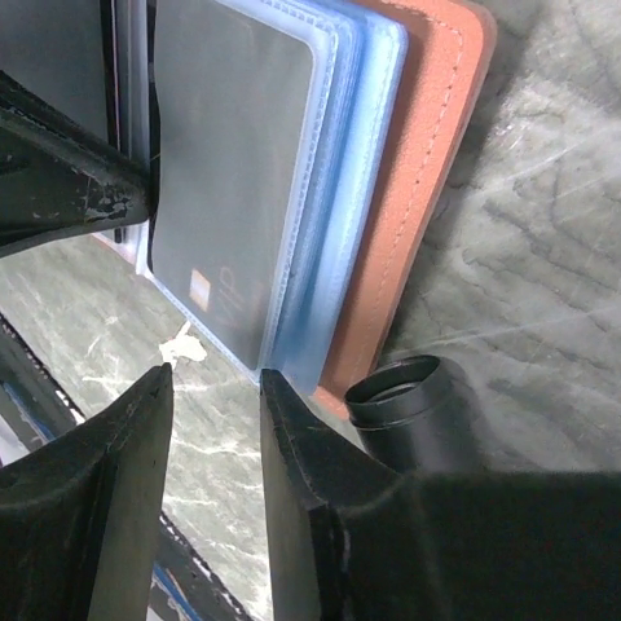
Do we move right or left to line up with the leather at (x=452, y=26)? Right.
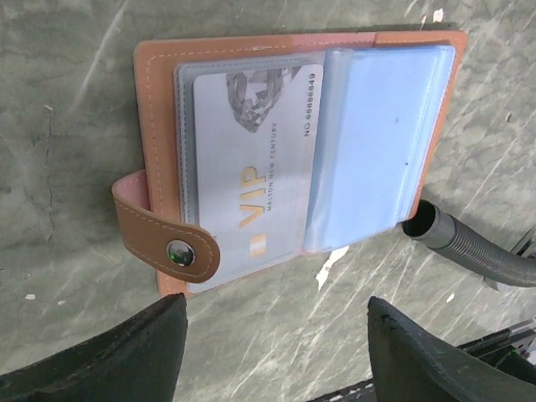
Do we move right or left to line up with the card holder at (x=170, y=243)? Left.
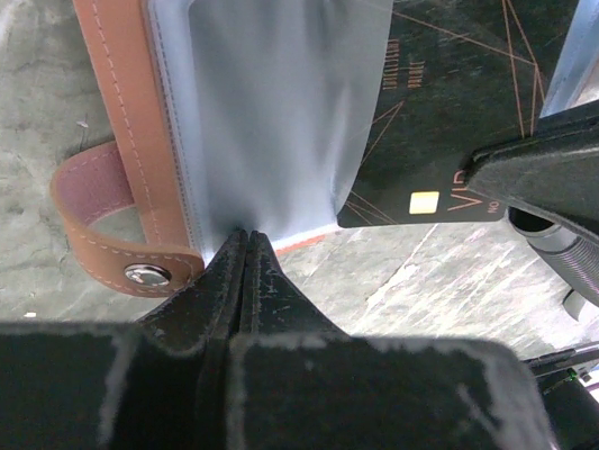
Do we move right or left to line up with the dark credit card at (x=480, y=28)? Right.
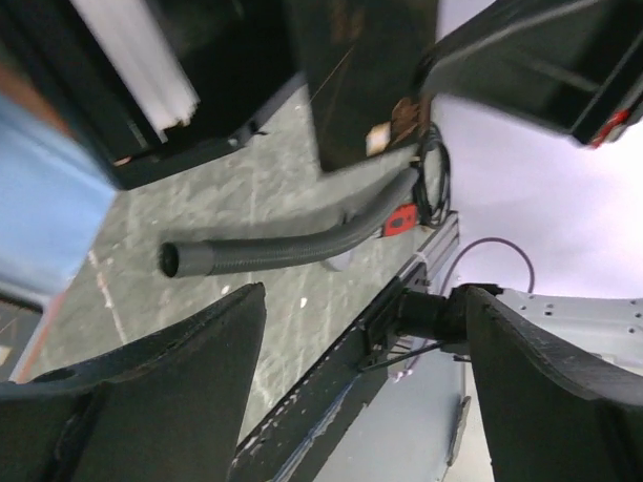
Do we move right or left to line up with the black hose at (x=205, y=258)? Left.
